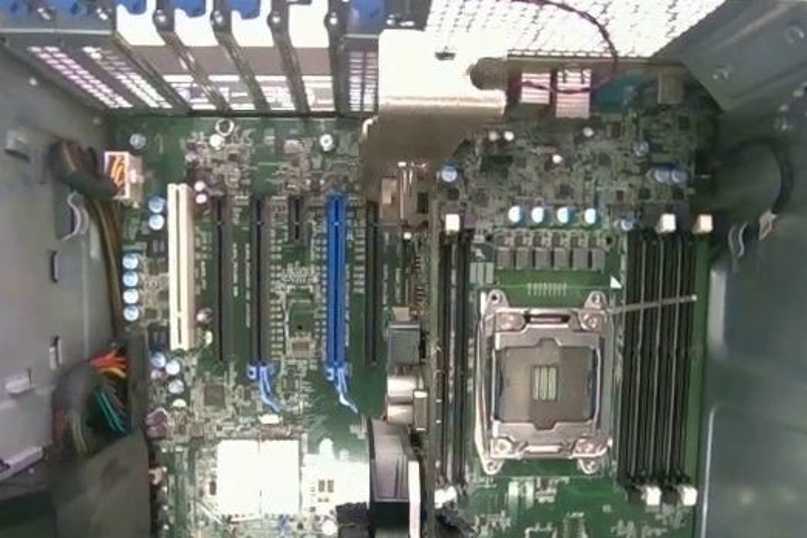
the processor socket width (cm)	7.5
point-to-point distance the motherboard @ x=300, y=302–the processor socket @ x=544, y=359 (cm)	13.7
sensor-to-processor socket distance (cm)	33.4
